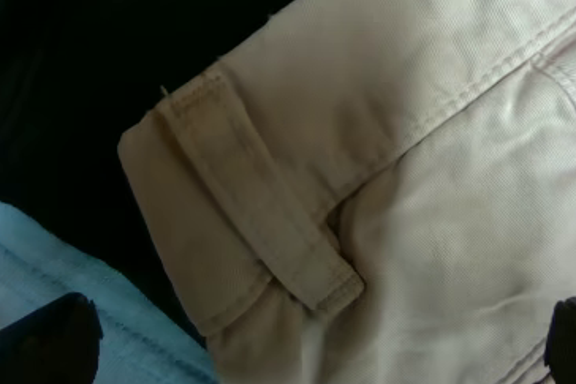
Alignment to the fabric seen at (477, 130), two components please: lateral and vertical. right by 3.2 centimeters, up by 2.8 centimeters
how far ahead of the gripper tips is the fabric seen at (477, 130) along its axis about 2.6 centimeters
